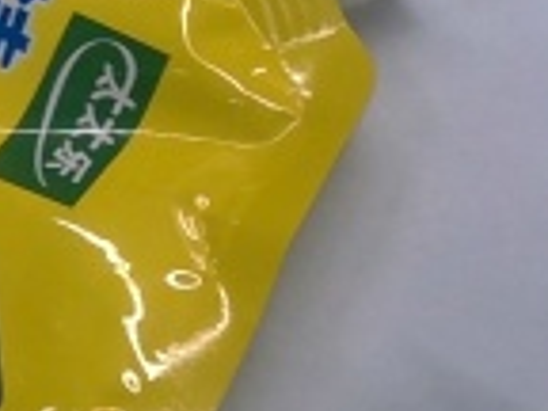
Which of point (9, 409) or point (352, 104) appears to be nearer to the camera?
point (9, 409)

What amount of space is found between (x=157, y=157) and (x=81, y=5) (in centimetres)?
3.2

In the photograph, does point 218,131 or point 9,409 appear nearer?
point 9,409

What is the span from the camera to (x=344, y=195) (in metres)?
0.151

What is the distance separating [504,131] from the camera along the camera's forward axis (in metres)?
0.157

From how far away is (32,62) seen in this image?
14.5 centimetres

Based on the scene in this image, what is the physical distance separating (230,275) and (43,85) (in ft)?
0.157

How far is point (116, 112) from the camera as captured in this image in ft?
0.464

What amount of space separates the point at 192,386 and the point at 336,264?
0.036 m

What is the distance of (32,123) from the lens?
14.2 centimetres

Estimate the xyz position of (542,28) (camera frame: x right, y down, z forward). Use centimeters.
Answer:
(5.4, -3.5, 16.8)

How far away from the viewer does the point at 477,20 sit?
6.68 inches

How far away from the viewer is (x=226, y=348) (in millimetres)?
126

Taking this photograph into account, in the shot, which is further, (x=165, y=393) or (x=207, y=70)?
(x=207, y=70)

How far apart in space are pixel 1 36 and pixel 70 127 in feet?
0.073

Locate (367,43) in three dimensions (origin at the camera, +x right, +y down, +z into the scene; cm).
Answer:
(1.9, -3.2, 16.8)

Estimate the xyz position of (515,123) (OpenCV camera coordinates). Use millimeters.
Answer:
(45, -15, 157)

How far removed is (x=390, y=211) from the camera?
0.149 meters

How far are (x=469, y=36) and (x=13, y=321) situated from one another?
0.339 feet

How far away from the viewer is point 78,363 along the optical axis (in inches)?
4.85

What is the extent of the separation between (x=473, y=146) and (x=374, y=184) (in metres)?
0.020
